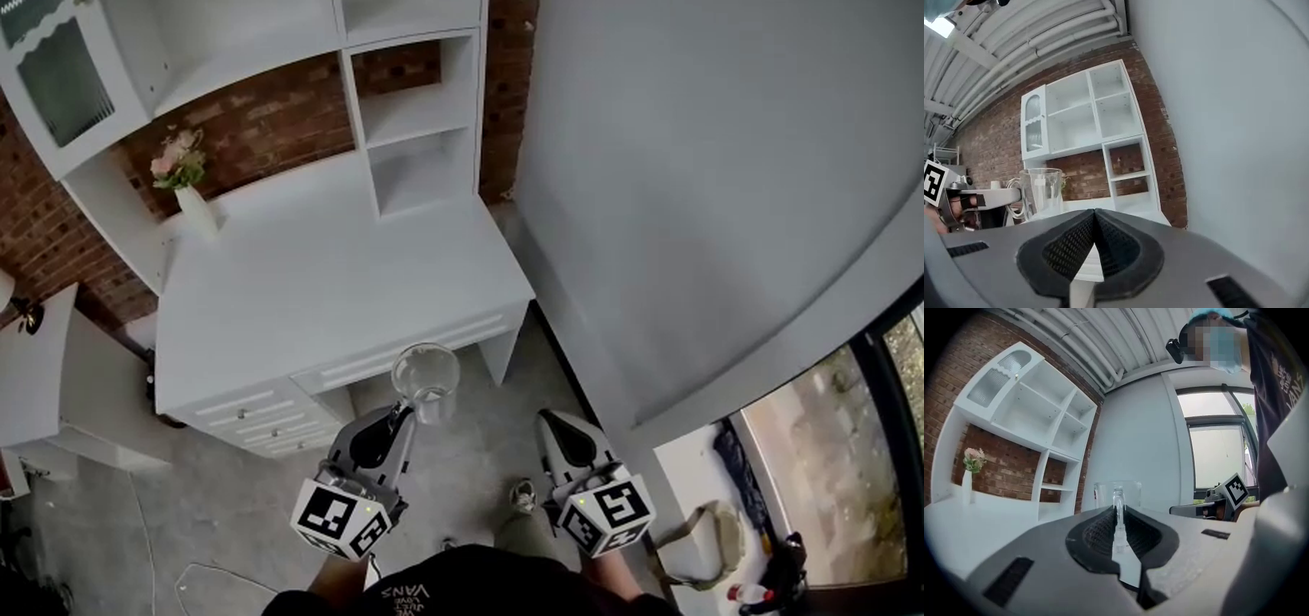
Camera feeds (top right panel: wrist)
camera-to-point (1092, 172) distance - 112.7 centimeters.
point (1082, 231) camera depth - 8.6 centimeters.
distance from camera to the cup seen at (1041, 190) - 16.7 centimeters.
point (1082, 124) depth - 108.5 centimeters.
